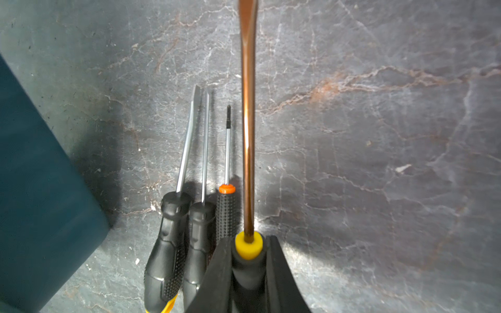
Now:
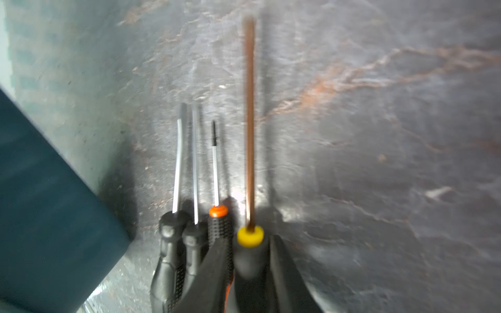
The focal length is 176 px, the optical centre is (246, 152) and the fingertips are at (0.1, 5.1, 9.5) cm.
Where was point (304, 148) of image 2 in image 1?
[311, 134]
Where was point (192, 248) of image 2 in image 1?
[199, 224]
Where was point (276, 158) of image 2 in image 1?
[285, 142]
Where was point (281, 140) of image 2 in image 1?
[291, 127]
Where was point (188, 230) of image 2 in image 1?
[195, 207]
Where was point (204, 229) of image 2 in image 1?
[211, 207]
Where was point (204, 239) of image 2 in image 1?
[212, 216]
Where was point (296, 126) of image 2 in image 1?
[305, 116]
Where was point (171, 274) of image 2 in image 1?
[171, 252]
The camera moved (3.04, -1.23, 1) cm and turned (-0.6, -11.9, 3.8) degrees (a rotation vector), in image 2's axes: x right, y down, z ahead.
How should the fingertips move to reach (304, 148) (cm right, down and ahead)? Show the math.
Same point in image 1: (311, 134)
Lens distortion: small
With the camera's turn undone = (311, 134) rotated by (0.6, 11.9, -3.8) degrees = (355, 124)
Shift in x = 355 - 304 = 51 px
Pixels from centre = 355 - 246 = 109 px
Depth = (focal length * move right - pixels from centre * move ahead) / shift = (176 * 3.04 - 109 * 1) / 51 = (535.04 - 109) / 51 = 426.04 / 51 = 8.4 cm
Right of the camera = (x - centre x) * depth / focal length = (304 - 246) * 8.4 / 176 = 2.8 cm
Down from the camera = (y - centre y) * depth / focal length = (148 - 152) * 8.4 / 176 = -0.2 cm
Offset = (right, down, depth) - fingertips = (2.8, -0.2, 8.4) - (0.1, 5.1, 9.5) = (2.7, -5.3, -1.1) cm
Between the fingers? no
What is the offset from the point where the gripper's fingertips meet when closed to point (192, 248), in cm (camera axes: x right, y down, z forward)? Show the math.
Same point in image 1: (199, 224)
Lens distortion: small
With the camera's turn undone = (199, 224) rotated by (0.6, 11.9, -3.8) degrees = (241, 221)
Shift in x = 241 - 192 = 49 px
Pixels from centre = 241 - 246 = -5 px
Depth = (focal length * move right - pixels from centre * move ahead) / shift = (176 * 3.04 - (-5) * 1) / 49 = (535.04 - (-5)) / 49 = 540.04 / 49 = 11.0 cm
Right of the camera ~ -3.4 cm
Down from the camera ~ 5.7 cm
Offset = (right, down, depth) - fingertips = (-3.4, 5.7, 11.0) - (0.1, 5.1, 9.5) = (-3.5, 0.6, 1.5) cm
Between the fingers? maybe
